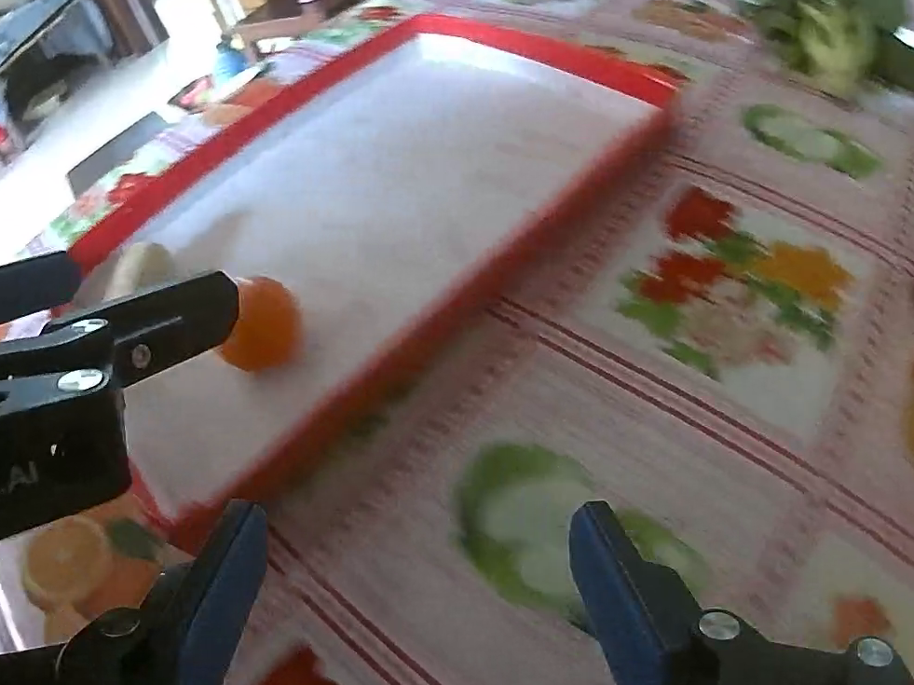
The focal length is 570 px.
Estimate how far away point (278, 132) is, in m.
0.32
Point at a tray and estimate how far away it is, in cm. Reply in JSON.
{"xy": [398, 179], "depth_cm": 27.6}
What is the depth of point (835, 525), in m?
0.14
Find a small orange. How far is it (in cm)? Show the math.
Position in the image: (264, 339)
Endpoints: (252, 371), (277, 282)
Size in pixels = sqrt((277 - 252)^2 + (371 - 282)^2) = 92 px
Real size: about 3.5 cm
Distance = focal length * real size / size in pixels = 570 * 3.5 / 92 = 21.7 cm
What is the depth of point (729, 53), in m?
0.29
